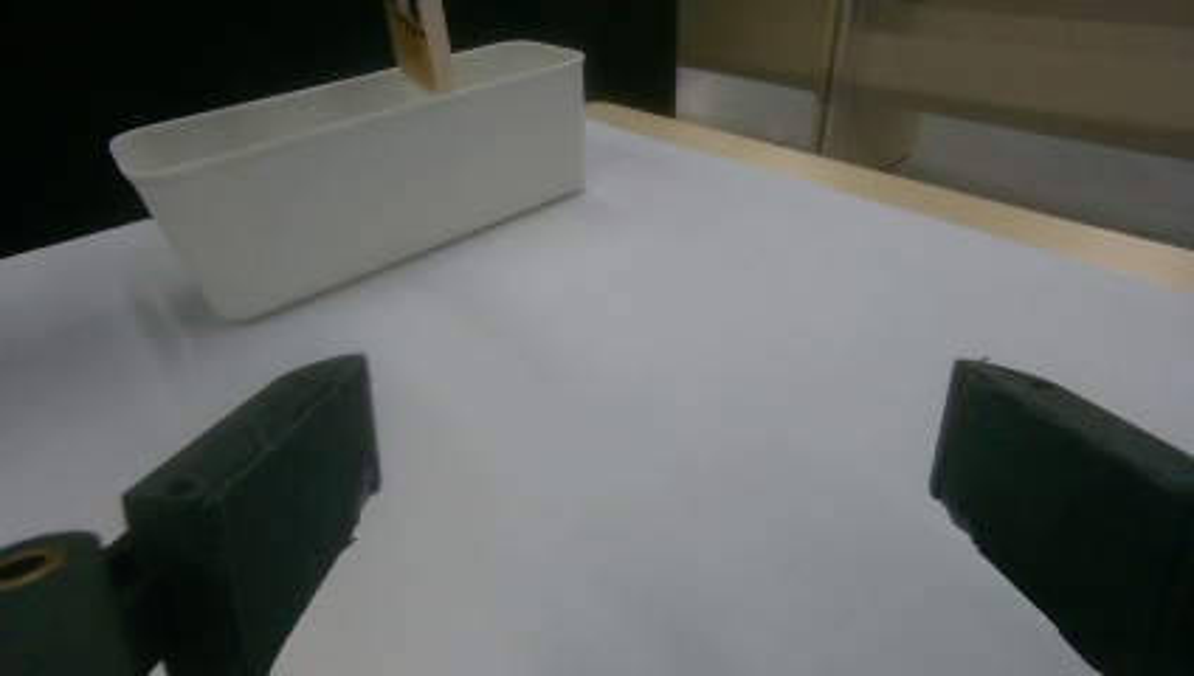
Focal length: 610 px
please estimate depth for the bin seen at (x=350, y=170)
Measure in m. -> The bin seen at (x=350, y=170) sits about 0.344 metres away.
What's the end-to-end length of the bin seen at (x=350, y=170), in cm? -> That's around 25.8 centimetres.
